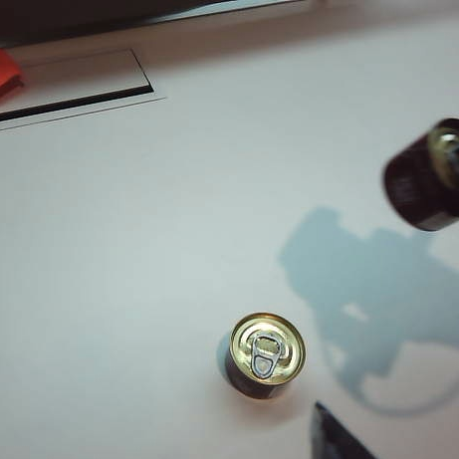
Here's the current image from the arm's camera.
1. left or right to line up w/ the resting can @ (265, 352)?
right
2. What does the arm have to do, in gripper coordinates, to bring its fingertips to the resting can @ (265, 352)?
0.067 m right / 0.147 m down / 0.179 m forward
